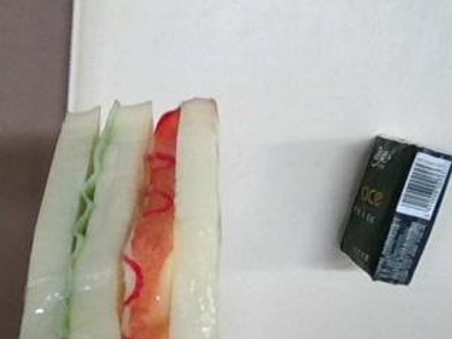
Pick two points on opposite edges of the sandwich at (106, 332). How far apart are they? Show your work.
Physical size ≈ 4.9 cm
Edges: (22, 330), (216, 335)
Size in pixels = √((216 - 22)² + (335 - 330)²) = 194 px
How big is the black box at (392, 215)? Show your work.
Physical size ≈ 7.2 cm
Edges: (371, 277), (416, 145)
Size in pixels = √((416 - 371)² + (277 - 145)²) = 139 px
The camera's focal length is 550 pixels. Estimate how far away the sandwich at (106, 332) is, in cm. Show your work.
Distance from the camera = focal length · physical size / size in pixels = 550 · 4.9 / 194 = 13.9 cm
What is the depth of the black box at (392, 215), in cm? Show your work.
Distance from the camera = focal length · physical size / size in pixels = 550 · 7.2 / 139 = 28.5 cm
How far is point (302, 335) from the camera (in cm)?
36.0
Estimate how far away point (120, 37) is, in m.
0.301
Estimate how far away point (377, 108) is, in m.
0.323
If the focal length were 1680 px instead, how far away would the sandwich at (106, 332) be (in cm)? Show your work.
Distance from the camera = focal length · physical size / size in pixels = 1680 · 4.9 / 194 = 42.4 cm
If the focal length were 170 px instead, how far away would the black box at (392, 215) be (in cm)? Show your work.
Distance from the camera = focal length · physical size / size in pixels = 170 · 7.2 / 139 = 8.8 cm
